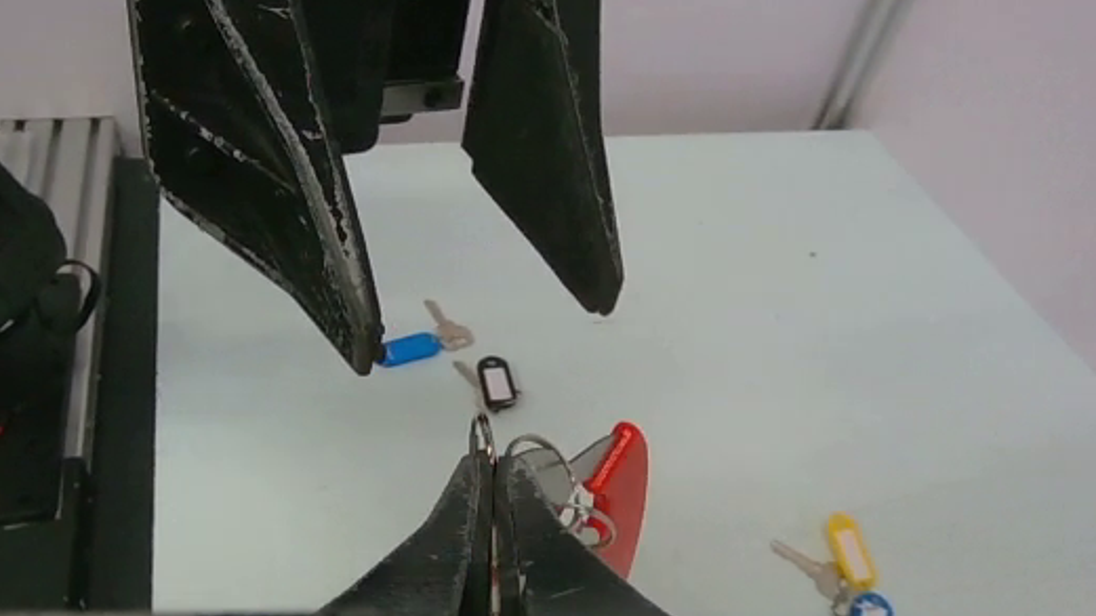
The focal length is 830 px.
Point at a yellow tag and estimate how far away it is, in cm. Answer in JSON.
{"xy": [844, 535], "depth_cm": 50.3}
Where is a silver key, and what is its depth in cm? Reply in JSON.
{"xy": [453, 335], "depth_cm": 58.7}
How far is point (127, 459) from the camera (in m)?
0.496
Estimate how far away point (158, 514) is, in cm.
46.8
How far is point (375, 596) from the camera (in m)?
0.085
